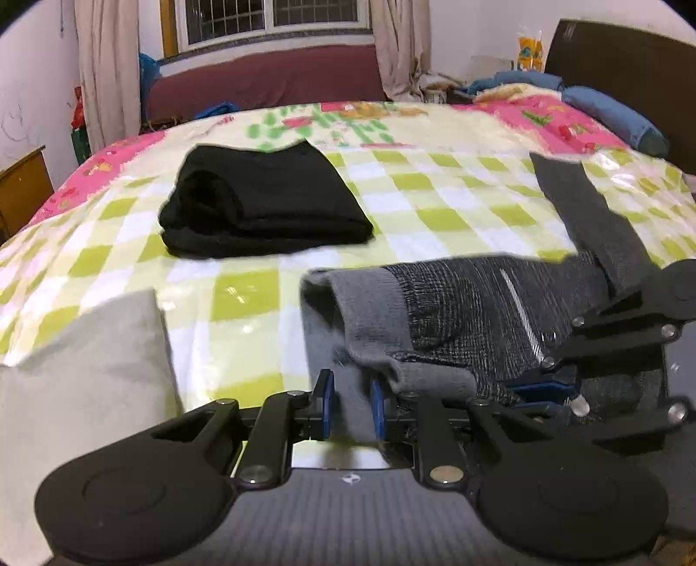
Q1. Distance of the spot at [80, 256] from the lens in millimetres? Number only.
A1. 321

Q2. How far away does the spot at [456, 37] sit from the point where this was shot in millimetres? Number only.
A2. 1678

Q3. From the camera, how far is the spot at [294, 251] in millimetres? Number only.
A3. 316

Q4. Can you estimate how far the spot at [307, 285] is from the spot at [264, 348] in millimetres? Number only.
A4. 61

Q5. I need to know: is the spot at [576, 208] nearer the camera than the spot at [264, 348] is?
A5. No.

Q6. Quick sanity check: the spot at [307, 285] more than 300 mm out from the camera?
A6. No.

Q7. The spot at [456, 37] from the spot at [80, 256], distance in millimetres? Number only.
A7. 2562

